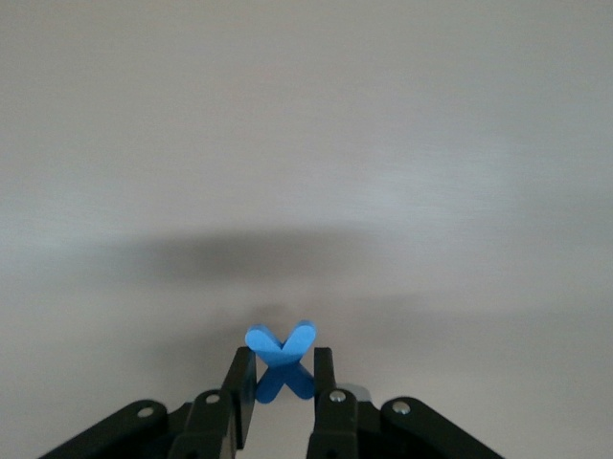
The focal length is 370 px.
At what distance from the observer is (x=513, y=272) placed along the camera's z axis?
8.26 inches

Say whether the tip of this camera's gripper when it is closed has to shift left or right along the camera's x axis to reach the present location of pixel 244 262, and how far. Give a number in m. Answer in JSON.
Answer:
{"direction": "left", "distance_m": 0.026}

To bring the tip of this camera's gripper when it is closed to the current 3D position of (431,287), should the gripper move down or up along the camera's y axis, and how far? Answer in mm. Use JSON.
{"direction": "up", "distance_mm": 27}

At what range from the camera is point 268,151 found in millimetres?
212

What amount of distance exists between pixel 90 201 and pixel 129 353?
93 millimetres

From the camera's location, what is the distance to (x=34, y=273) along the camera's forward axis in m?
0.218

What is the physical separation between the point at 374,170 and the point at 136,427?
16.4 cm

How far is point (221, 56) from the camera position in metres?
0.211

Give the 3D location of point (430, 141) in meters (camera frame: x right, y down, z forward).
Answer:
(0.069, -0.051, 0.209)

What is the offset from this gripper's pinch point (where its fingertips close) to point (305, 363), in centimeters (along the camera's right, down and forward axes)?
(0.9, 1.6, 4.6)

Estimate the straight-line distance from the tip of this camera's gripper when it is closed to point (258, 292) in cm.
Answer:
5.9

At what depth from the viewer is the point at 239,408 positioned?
0.407 feet

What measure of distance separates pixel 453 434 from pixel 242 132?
6.95 inches

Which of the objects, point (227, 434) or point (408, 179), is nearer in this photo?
point (227, 434)

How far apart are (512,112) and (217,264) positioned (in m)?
0.189

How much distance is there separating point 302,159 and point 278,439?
0.539ft

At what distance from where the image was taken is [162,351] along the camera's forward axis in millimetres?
217

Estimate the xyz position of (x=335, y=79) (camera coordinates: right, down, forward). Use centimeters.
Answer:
(1.5, -8.6, 20.9)

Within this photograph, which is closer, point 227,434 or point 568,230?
point 227,434

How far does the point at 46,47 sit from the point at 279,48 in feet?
0.447

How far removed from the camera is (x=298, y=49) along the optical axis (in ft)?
0.688

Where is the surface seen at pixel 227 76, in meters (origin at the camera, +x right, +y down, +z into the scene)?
(-0.046, -0.088, 0.211)

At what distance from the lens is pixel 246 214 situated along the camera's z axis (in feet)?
0.699

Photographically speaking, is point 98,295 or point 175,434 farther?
point 98,295

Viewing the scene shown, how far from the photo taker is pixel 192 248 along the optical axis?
215 millimetres
